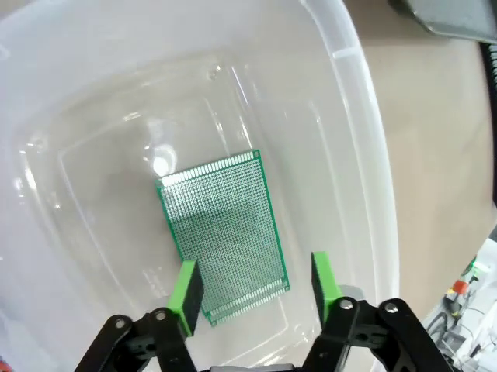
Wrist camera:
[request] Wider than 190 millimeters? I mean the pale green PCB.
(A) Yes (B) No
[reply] B
